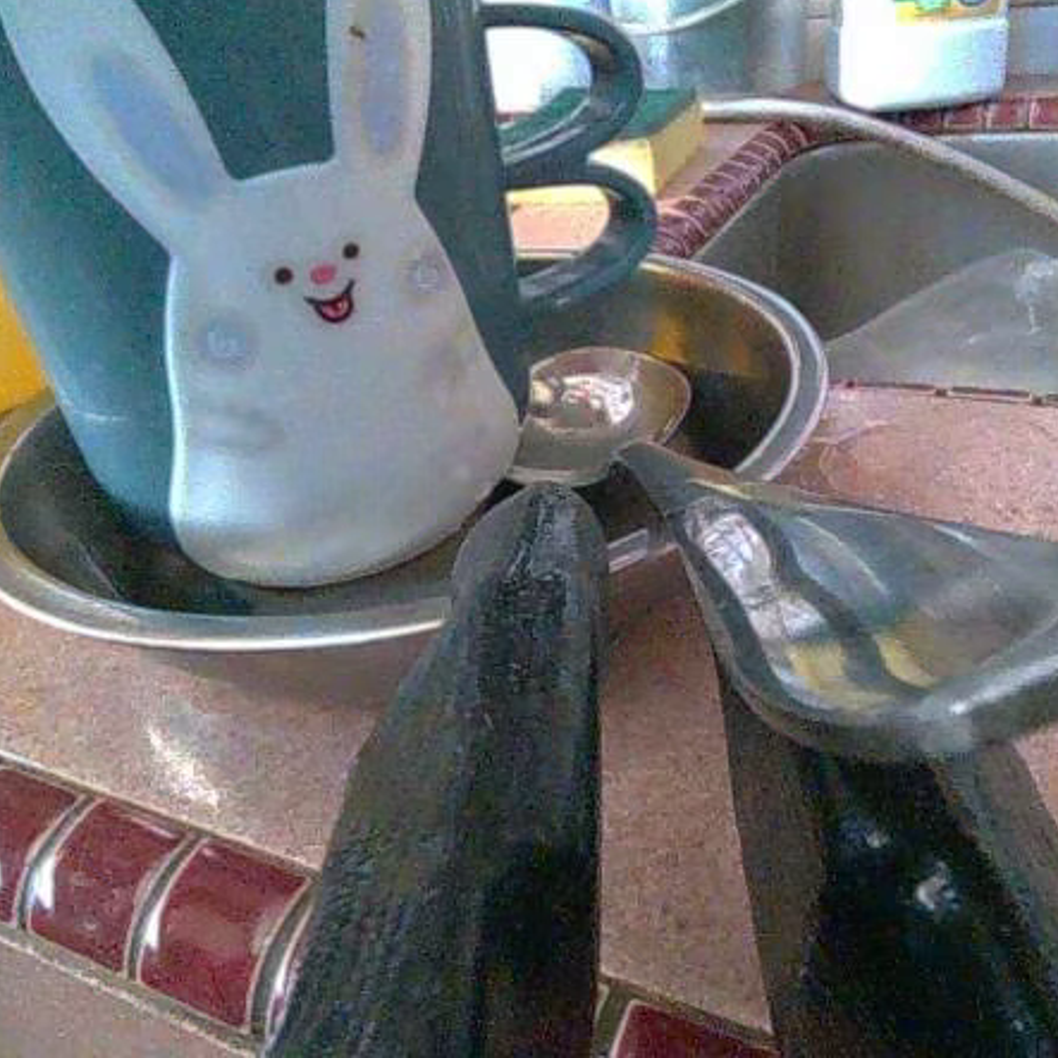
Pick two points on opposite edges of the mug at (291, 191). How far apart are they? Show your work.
Real size ~ 10.6 cm
Opposite edges: (23, 319), (620, 35)
Size in the image = sqrt((620 - 23)**2 + (319 - 35)**2) = 661 px
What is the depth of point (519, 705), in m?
0.067
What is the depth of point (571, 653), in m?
0.073
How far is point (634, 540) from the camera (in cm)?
12.8
